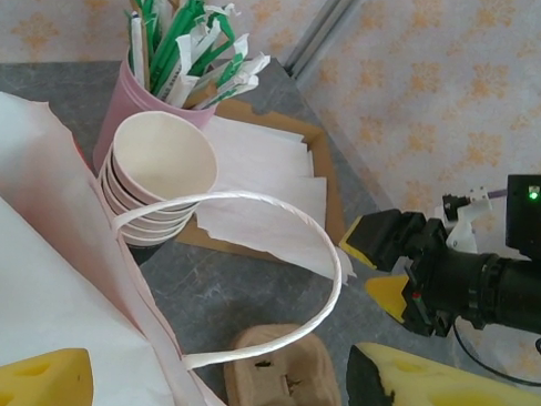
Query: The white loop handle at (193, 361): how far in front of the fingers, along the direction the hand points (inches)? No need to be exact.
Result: 2 inches
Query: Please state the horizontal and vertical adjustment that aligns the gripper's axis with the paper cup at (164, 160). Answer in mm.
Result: left 48 millimetres and down 62 millimetres
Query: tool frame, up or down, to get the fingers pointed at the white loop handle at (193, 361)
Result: down
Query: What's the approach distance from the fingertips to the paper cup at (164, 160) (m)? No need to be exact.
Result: 0.30 metres
